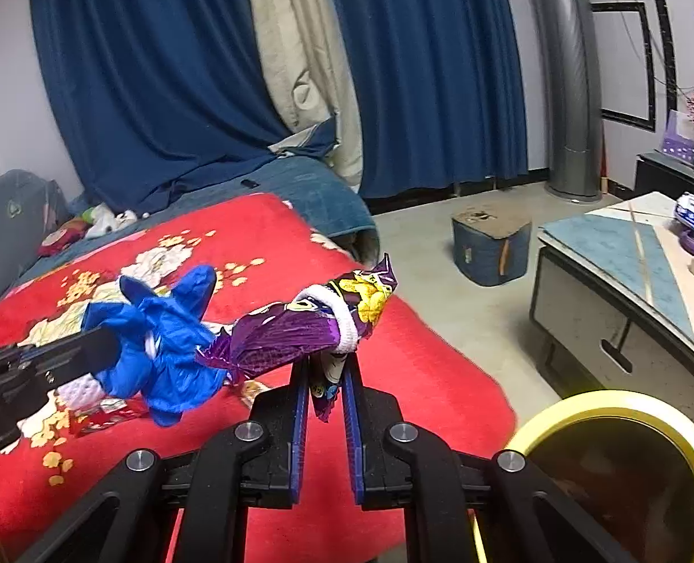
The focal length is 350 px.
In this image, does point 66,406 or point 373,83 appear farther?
point 373,83

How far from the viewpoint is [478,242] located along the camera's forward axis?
122.8 centimetres

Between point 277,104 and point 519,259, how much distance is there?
127.4cm

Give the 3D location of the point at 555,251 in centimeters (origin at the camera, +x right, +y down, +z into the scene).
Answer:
(47.4, -6.5, 69.4)

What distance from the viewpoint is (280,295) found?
397mm

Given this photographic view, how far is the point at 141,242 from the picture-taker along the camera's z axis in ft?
2.032

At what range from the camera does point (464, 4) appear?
4.752 ft

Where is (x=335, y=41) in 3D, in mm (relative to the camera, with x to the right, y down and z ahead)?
(-39, -1201, 1459)

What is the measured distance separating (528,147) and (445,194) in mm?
696

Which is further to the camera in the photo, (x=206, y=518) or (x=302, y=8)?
(x=302, y=8)

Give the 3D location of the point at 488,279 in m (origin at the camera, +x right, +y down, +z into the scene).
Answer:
(0.549, -0.006, 1.280)

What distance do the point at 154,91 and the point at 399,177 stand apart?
1.413 meters

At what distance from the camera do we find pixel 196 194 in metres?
1.370

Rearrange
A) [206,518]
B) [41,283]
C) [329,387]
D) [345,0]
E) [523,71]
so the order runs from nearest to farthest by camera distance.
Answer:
[206,518]
[329,387]
[41,283]
[345,0]
[523,71]

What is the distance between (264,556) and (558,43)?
2403mm

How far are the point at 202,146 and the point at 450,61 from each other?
1.420m

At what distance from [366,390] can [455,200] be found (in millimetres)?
2127

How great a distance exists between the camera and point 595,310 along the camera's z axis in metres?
0.611

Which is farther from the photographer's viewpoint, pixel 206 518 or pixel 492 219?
pixel 492 219

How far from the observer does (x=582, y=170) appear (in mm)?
1764

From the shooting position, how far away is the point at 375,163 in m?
1.855

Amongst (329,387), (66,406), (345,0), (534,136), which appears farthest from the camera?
(534,136)

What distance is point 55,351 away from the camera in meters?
0.110
